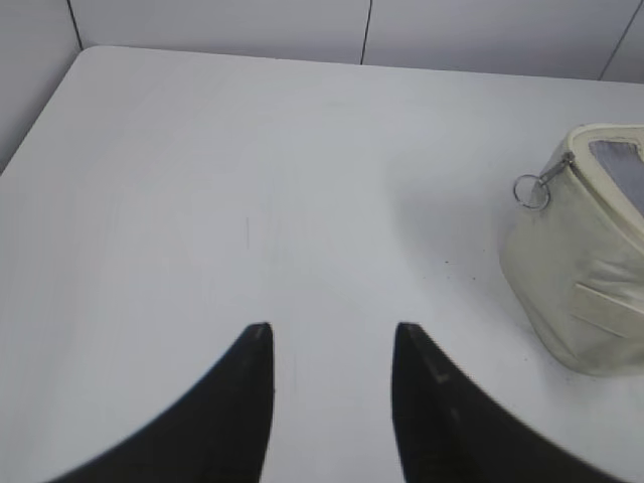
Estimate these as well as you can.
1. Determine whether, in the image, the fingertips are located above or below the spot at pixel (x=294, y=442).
In the image, the fingertips are above the spot at pixel (x=294, y=442).
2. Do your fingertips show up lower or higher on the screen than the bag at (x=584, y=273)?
In the picture, the fingertips appear lower than the bag at (x=584, y=273).
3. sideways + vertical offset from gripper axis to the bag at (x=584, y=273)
Move 17.9 cm right and 8.1 cm down.
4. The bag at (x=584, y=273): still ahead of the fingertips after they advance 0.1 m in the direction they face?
yes
